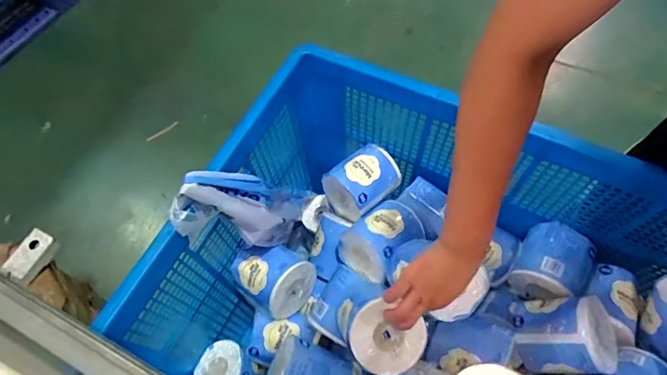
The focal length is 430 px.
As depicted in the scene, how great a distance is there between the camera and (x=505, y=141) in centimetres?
40.9

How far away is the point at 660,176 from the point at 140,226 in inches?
42.14

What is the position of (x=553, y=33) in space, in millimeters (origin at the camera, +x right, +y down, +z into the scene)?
(174, -123, 340)

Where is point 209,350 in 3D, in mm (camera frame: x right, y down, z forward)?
(-226, 297, 783)

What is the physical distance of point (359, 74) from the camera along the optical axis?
25.37 inches

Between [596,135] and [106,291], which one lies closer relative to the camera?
[106,291]

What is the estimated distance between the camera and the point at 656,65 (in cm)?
125.8

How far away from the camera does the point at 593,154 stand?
1.848 ft

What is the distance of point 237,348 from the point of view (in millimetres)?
752

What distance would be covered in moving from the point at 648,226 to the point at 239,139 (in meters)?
0.604

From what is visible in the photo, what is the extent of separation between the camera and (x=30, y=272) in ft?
2.542

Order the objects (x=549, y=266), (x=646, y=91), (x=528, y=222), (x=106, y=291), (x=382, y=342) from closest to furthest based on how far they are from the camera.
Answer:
(x=382, y=342) < (x=549, y=266) < (x=528, y=222) < (x=106, y=291) < (x=646, y=91)

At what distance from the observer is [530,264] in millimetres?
697

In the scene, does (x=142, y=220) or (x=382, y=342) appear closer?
(x=382, y=342)

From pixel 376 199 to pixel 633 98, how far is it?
3.395 feet

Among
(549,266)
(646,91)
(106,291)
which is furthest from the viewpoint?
(646,91)

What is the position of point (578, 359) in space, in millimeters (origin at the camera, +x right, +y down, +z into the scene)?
(338, 238, 591)

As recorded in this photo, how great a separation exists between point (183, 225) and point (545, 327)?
0.526m

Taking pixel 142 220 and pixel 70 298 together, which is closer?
pixel 70 298

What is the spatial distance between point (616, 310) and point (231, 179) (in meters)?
0.618

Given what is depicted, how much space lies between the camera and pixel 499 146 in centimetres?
41.2

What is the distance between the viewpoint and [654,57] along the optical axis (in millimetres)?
1253

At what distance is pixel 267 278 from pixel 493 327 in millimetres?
360
